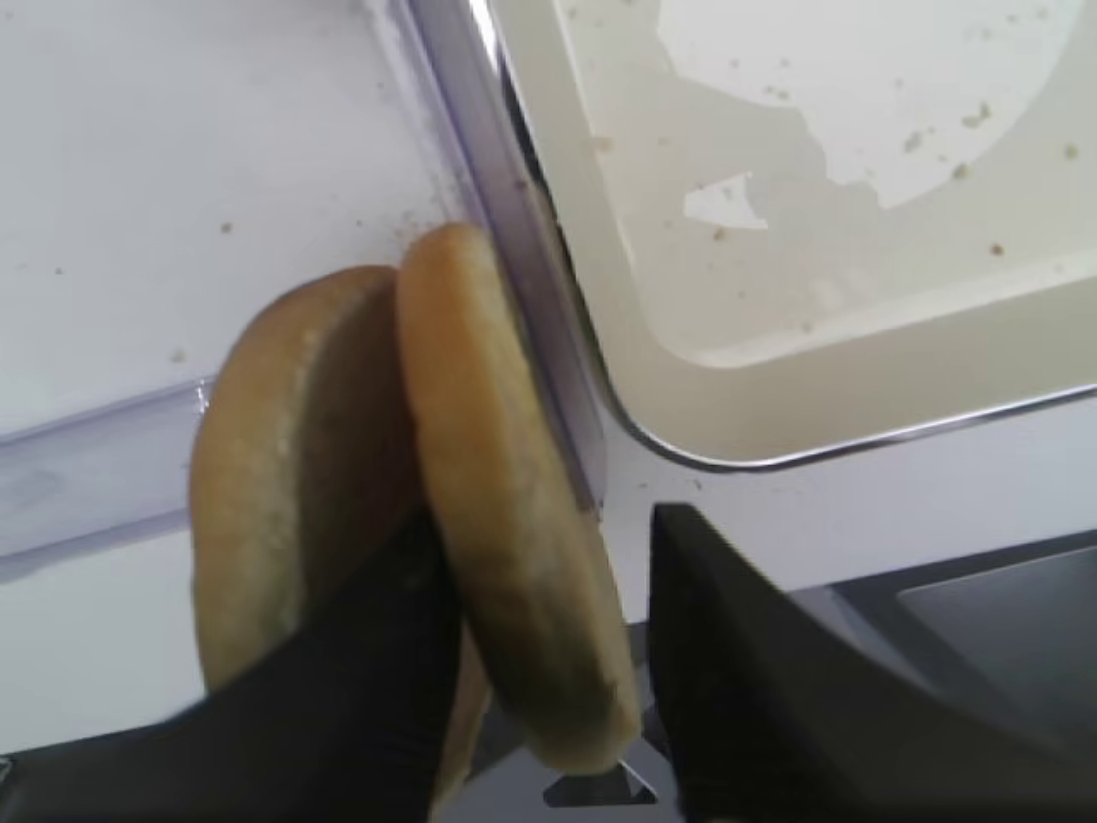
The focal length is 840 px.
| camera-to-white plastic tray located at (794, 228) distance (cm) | 16.6 |
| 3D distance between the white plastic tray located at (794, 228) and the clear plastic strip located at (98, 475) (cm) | 16.7 |
